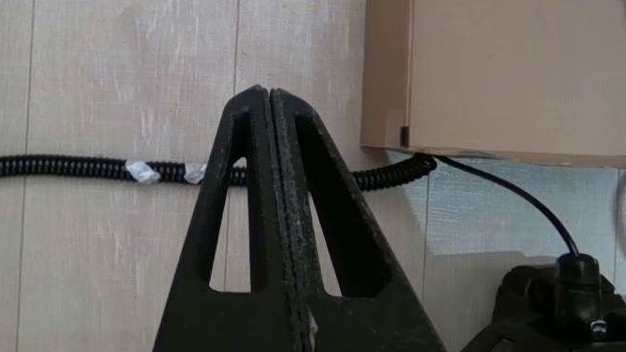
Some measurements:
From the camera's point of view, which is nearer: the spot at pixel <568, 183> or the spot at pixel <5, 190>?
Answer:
the spot at pixel <5, 190>
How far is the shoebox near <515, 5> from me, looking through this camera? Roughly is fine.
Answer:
68 cm
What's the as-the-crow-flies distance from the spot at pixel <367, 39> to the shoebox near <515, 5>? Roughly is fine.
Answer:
17 cm
